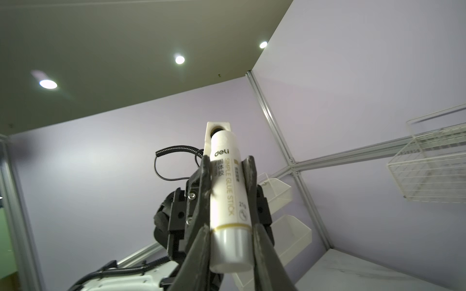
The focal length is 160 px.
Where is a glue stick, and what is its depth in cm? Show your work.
Pixel: (227, 191)
Endpoints: (210, 198), (247, 196)
Size in pixels = √((247 − 210)² + (198 − 196)²) = 37 px
Actual size ≈ 2.3 cm
Depth = focal length × actual size ÷ size in pixels = 160 × 2.3 ÷ 37 = 9.9 cm
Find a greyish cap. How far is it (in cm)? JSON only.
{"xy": [230, 249], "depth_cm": 7.2}
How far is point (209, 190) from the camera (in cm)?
10.7
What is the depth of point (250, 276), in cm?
6.1
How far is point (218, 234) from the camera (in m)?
0.08
